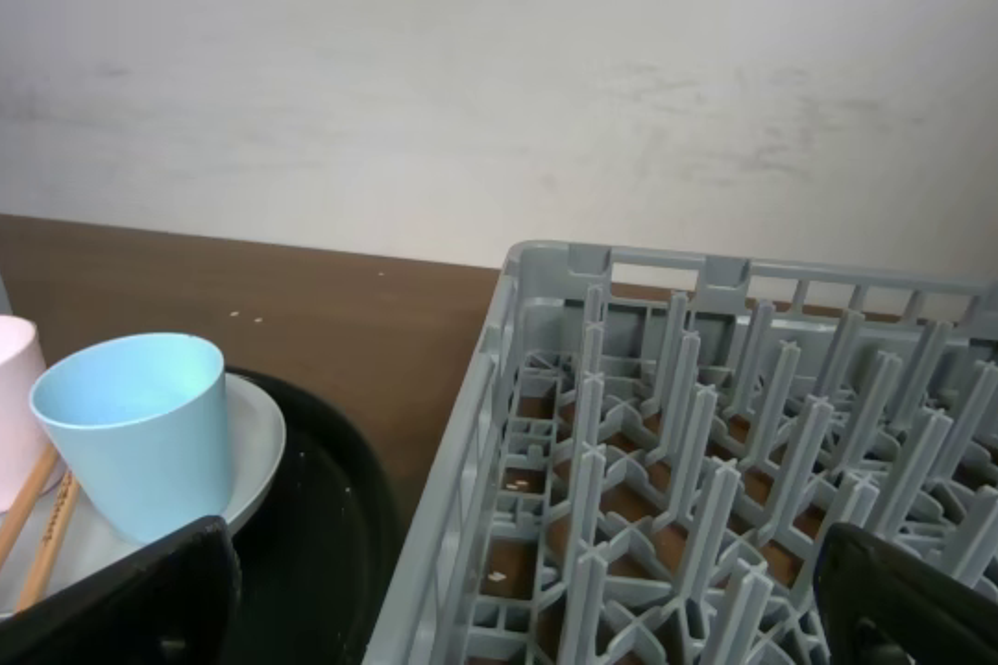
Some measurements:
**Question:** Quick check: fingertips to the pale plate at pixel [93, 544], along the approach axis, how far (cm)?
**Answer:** ~15 cm

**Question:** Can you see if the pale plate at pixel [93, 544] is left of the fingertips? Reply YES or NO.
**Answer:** YES

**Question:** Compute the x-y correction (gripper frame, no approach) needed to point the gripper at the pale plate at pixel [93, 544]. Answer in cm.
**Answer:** left 21 cm and down 15 cm

